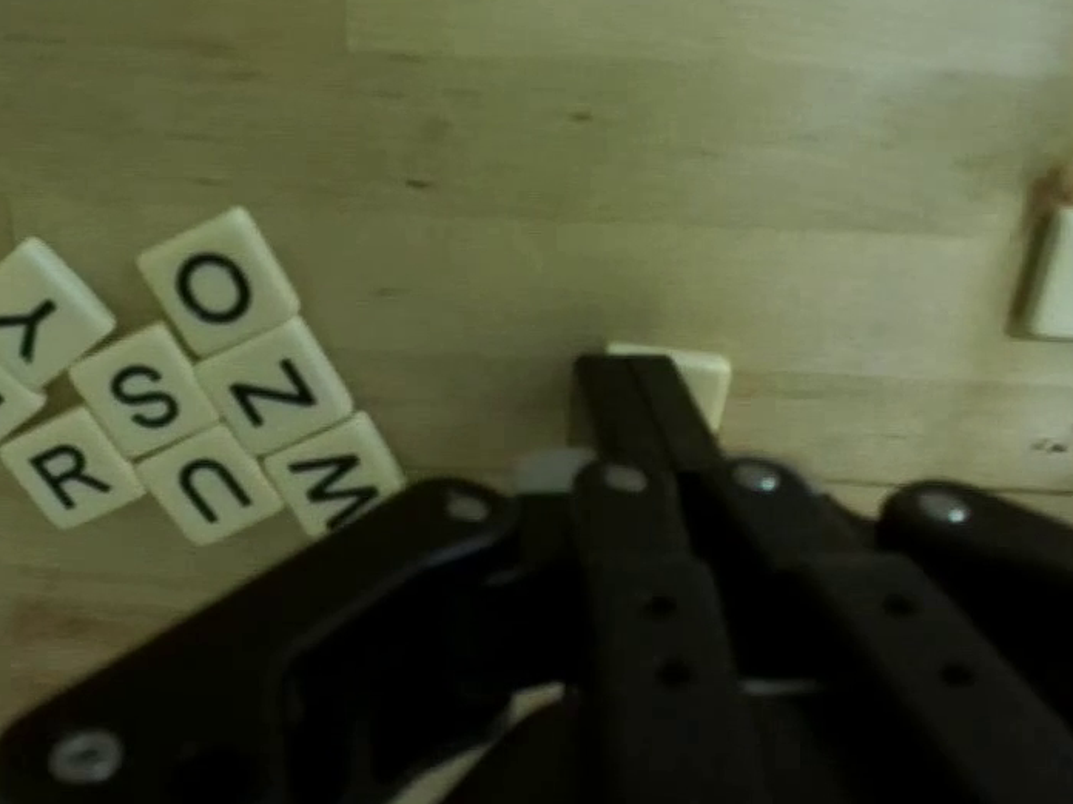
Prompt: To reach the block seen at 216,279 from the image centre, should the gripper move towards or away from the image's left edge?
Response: Towards.

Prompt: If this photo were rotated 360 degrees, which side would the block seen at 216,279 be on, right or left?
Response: Left.

